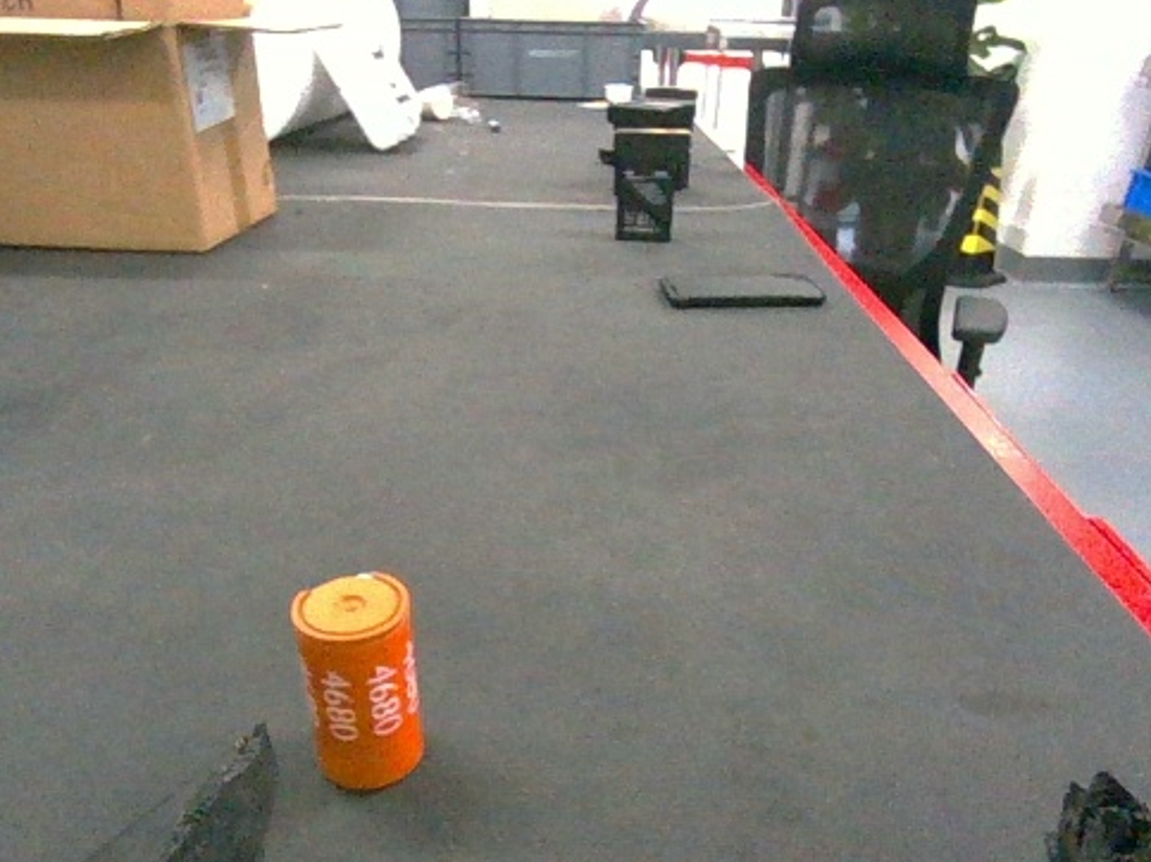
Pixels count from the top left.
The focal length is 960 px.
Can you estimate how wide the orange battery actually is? 4.2 centimeters.
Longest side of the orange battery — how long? 8.9 centimeters.
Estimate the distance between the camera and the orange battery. 36.3 centimeters.
